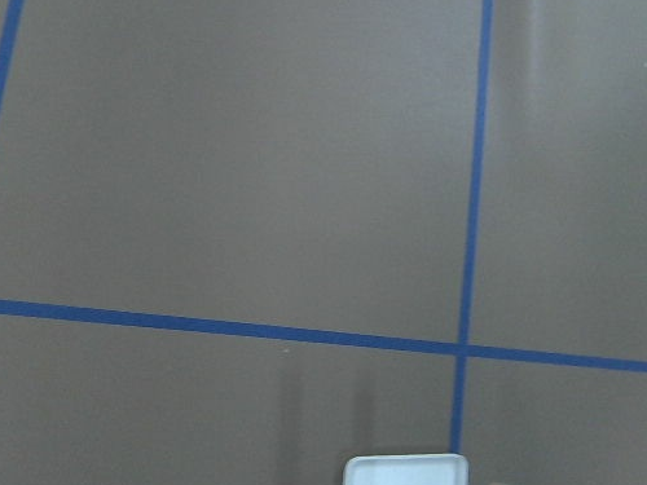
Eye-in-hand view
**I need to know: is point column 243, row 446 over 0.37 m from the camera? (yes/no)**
Yes.

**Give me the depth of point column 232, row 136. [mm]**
488 mm.

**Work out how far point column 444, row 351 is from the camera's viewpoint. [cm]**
52.5 cm.

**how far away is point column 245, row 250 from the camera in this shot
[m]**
0.482 m.

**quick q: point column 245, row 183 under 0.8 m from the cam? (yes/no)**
Yes.

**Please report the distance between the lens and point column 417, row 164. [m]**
0.536 m.

